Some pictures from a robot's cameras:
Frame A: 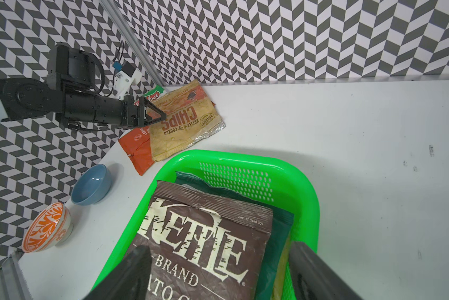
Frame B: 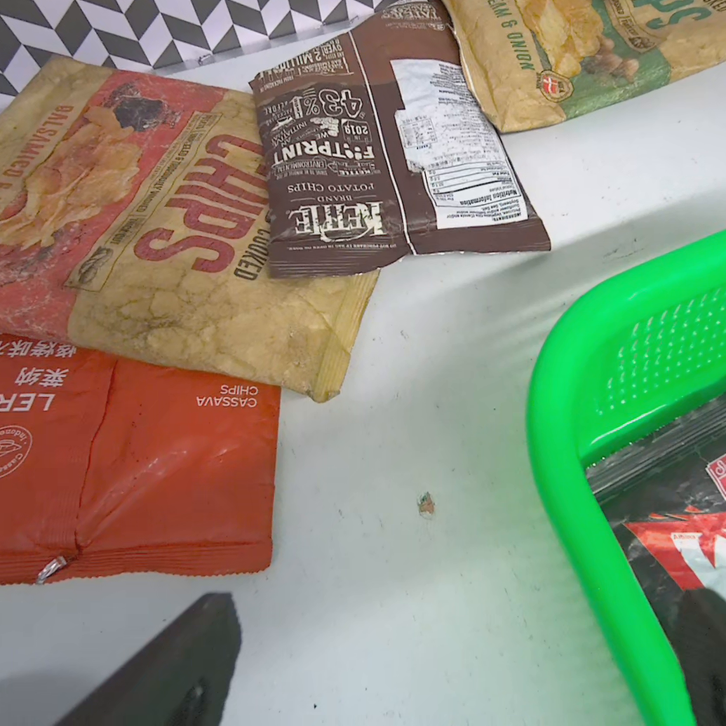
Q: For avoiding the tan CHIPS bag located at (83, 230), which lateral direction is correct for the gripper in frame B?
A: right
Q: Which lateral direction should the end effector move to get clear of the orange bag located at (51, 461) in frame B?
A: right
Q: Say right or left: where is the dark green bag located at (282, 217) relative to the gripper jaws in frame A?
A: right
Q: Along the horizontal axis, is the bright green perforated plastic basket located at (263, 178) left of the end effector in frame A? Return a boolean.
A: False
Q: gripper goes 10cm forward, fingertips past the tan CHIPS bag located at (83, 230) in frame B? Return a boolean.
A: False
